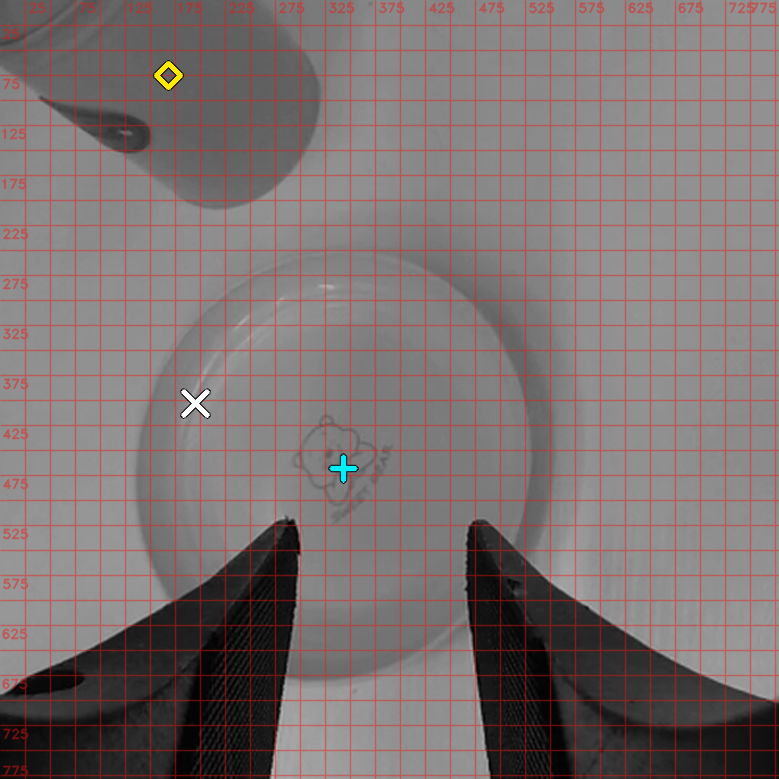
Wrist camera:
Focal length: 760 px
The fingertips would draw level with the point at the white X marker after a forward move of seven inches.
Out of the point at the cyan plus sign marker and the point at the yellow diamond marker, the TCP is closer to the point at the cyan plus sign marker.
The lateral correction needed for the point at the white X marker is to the left.
